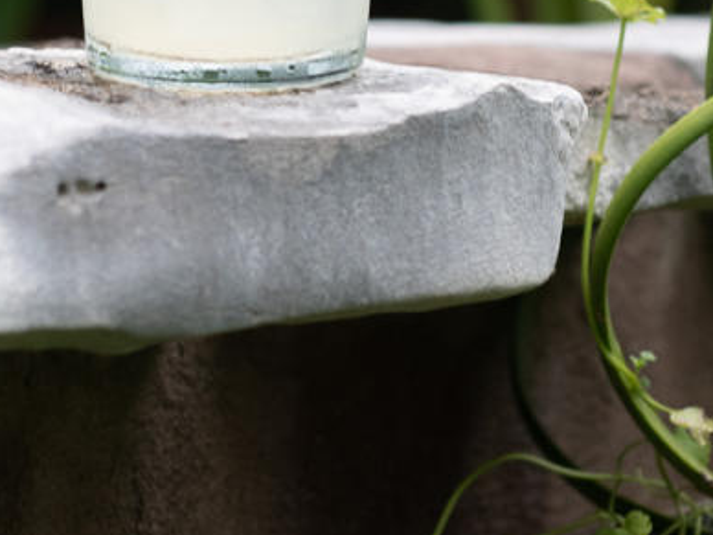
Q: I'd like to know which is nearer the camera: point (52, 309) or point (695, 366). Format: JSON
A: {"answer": "point (52, 309)"}
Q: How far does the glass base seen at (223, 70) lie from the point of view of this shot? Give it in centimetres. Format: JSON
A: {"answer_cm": 73.5}
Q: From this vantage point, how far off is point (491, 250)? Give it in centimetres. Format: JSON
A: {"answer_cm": 72.4}
